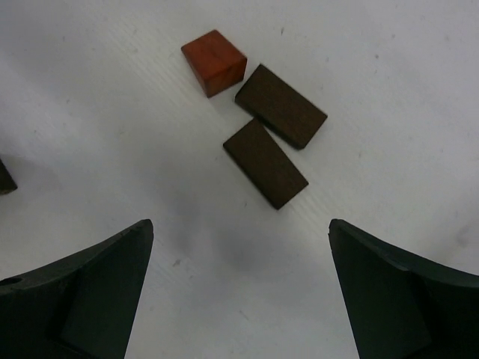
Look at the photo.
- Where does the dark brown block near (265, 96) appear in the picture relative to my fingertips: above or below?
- The dark brown block near (265, 96) appears above the fingertips in the picture.
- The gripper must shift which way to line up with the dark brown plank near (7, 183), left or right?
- Left for the dark brown plank near (7, 183).
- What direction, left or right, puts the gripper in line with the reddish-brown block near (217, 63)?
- Hmm, left.
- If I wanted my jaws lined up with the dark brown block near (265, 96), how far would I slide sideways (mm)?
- 15 millimetres to the right, approximately.
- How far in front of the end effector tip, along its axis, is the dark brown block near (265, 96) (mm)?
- 92 millimetres from the fingertips.
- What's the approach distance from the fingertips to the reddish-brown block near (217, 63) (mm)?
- About 89 millimetres along the axis.
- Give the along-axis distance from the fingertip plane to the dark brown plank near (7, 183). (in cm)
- I'd say 4.4 centimetres.
